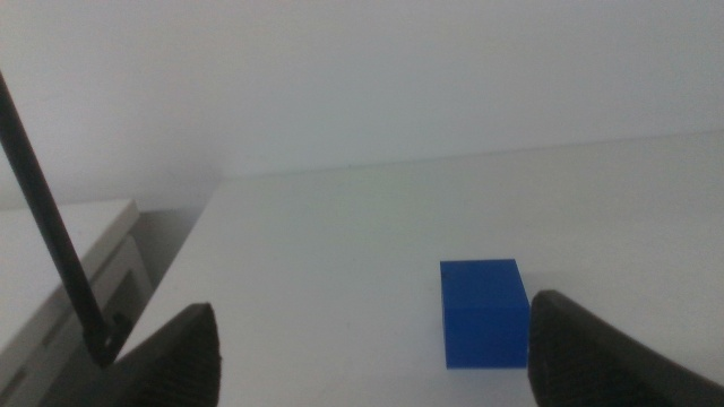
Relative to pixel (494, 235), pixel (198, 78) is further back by 13 cm.
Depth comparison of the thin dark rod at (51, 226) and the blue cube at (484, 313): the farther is the thin dark rod.
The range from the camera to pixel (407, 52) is 58 cm.
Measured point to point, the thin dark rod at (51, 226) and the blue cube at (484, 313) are 35 cm apart.
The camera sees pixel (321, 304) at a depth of 41 cm.
